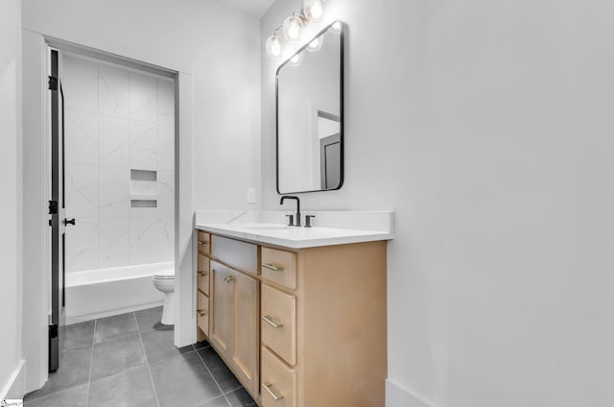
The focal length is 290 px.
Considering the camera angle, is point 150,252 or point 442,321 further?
point 150,252

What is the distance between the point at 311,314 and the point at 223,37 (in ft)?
7.09

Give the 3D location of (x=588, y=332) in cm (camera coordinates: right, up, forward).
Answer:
(76, -35, 78)

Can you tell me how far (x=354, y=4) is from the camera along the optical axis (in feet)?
4.98

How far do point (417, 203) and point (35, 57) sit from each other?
2.15 m

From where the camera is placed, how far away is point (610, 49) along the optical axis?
0.75 metres

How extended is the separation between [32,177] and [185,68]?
1142 mm

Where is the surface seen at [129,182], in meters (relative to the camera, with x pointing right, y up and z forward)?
(-1.97, 0.23, 3.19)

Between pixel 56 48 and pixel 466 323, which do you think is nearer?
pixel 466 323

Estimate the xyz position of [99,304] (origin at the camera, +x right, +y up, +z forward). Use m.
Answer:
(-1.79, -0.87, 2.49)

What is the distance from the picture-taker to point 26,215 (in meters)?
1.54

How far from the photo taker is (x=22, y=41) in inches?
61.4

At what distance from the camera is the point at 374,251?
129 cm

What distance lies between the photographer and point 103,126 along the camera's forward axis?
308 centimetres

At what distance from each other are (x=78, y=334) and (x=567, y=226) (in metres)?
2.96

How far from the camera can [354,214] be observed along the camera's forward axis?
4.73 feet

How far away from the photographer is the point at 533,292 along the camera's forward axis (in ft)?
2.89

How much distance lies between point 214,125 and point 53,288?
4.67ft

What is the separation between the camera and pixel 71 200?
114 inches

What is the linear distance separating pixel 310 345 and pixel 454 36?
1.27 m

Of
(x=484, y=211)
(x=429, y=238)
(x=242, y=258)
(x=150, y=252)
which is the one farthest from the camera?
(x=150, y=252)

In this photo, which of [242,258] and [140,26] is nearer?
[242,258]

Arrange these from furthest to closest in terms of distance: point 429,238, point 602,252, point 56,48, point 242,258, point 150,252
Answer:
point 150,252 → point 56,48 → point 242,258 → point 429,238 → point 602,252
